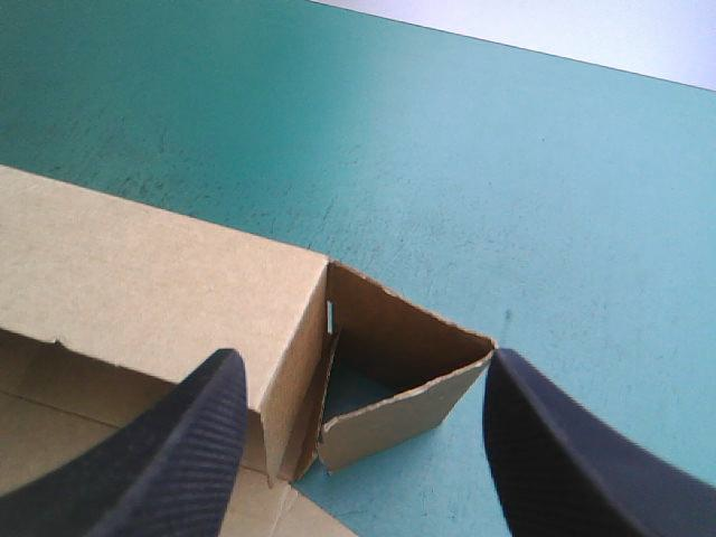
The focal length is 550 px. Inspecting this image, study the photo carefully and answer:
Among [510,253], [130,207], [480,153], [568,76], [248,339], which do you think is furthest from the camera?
[568,76]

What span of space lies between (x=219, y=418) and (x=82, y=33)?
69.0cm

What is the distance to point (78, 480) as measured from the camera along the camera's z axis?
71 mm

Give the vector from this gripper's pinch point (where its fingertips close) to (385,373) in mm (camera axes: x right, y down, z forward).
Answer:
(21, 71, 314)

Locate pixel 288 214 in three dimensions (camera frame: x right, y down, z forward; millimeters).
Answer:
(-67, -28, 541)

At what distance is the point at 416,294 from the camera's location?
0.503 meters

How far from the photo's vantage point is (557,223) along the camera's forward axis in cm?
54.9

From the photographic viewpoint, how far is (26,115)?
23.16 inches

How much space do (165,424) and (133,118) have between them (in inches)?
22.48

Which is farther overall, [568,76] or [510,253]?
[568,76]

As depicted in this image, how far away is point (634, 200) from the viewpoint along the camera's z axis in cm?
56.7

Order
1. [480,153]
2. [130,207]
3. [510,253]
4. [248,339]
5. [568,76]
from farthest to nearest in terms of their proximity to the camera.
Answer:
[568,76], [480,153], [510,253], [130,207], [248,339]

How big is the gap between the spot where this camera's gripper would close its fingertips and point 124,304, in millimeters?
214

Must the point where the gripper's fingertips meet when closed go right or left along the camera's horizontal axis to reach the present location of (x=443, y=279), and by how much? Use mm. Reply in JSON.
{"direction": "right", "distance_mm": 79}

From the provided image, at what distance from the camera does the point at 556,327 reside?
49.3 cm

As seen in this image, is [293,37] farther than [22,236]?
Yes

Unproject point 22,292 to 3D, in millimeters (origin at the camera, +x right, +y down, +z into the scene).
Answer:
(-177, 26, 295)

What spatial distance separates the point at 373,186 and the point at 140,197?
0.229 metres

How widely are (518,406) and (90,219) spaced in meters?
0.294

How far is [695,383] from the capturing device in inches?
18.66

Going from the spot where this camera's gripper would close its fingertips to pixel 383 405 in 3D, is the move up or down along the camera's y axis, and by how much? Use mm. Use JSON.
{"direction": "down", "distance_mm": 57}

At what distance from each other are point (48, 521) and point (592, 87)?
69.4cm

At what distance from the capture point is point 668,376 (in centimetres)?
47.6

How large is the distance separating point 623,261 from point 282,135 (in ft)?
1.194

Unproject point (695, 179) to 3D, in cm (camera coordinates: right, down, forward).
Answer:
(35.5, -6.6, 58.5)

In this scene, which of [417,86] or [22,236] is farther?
[417,86]

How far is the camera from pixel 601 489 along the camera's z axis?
2.75 inches
